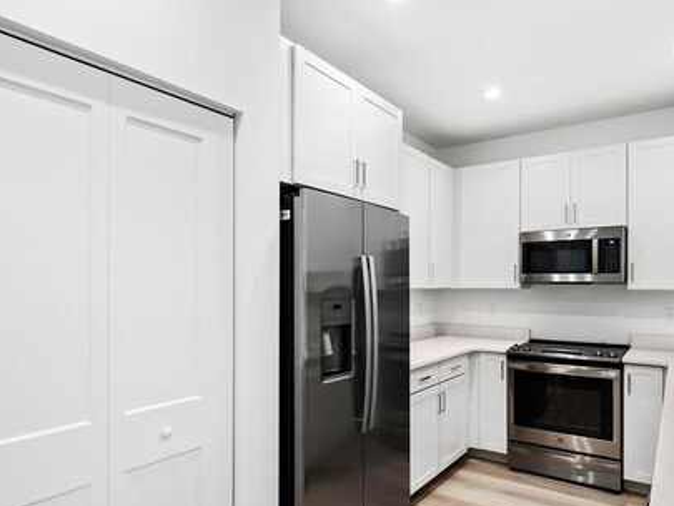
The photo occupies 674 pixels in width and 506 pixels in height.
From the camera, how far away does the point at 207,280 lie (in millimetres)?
1759

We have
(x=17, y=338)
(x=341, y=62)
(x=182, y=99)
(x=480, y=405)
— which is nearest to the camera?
(x=17, y=338)

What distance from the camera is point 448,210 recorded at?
4054 mm

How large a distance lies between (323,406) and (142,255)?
0.96 metres

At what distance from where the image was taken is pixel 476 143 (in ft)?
14.5

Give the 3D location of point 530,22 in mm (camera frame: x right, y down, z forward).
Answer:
(1006, -1184, 2387)

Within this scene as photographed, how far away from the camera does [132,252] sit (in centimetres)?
156

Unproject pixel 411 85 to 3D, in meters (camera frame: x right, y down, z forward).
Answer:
(0.53, -1.14, 3.24)

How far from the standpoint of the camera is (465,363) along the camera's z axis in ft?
11.4

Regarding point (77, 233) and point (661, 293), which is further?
point (661, 293)

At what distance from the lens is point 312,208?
1974mm

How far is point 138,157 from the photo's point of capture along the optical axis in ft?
5.23

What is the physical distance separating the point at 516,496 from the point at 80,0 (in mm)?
3353

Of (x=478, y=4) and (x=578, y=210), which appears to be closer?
(x=478, y=4)

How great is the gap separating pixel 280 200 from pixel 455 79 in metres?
1.75

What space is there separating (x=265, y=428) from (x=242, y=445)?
4.6 inches

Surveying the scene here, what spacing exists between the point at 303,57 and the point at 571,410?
2.87m

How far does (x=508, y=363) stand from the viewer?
3380 mm

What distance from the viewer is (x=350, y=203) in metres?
2.15

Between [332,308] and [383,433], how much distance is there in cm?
78

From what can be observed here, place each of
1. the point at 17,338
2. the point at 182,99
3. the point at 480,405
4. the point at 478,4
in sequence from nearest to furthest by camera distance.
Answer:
the point at 17,338 → the point at 182,99 → the point at 478,4 → the point at 480,405

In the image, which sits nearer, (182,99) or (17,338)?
(17,338)

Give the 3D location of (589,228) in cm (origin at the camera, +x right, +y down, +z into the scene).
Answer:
(192, -18, 334)
